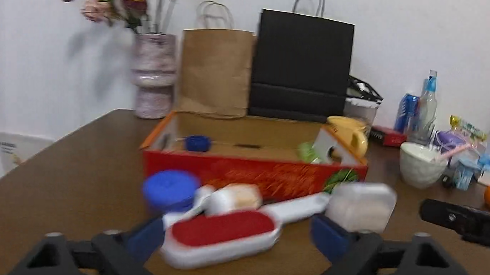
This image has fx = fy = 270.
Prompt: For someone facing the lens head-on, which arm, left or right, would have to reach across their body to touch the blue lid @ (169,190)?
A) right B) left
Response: B

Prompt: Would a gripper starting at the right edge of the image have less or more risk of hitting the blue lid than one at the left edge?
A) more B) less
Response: B

